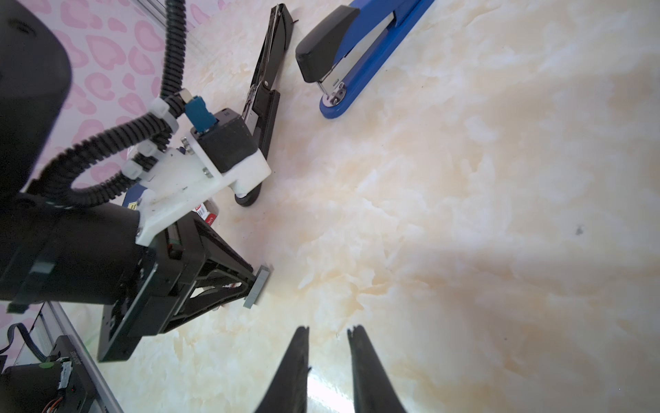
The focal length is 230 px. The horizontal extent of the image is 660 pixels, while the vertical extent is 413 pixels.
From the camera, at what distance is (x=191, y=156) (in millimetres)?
149

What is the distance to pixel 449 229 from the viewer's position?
156mm

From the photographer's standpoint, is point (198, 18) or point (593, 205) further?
point (198, 18)

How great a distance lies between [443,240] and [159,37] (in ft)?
3.017

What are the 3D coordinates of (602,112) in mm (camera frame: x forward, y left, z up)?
(134, -160, 52)

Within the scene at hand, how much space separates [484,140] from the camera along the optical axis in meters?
0.162

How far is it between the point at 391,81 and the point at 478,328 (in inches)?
7.95

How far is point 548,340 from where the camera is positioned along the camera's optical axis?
11.6 centimetres

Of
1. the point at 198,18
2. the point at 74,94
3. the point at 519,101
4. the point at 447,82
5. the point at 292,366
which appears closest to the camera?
the point at 292,366

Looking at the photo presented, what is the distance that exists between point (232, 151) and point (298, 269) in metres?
0.109

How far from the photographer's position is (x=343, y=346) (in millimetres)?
166

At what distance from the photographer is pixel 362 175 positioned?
0.205 metres

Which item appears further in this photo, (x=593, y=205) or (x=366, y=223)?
(x=366, y=223)

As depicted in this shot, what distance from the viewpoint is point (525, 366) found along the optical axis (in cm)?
11.7

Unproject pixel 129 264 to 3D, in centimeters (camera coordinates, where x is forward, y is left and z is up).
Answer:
(13.4, 11.6, -3.1)

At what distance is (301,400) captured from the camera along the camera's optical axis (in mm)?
75

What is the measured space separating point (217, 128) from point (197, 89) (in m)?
0.435

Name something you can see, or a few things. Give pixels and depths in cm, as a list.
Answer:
- black stapler (268, 107): 30.3 cm
- blue stapler (378, 60): 23.2 cm
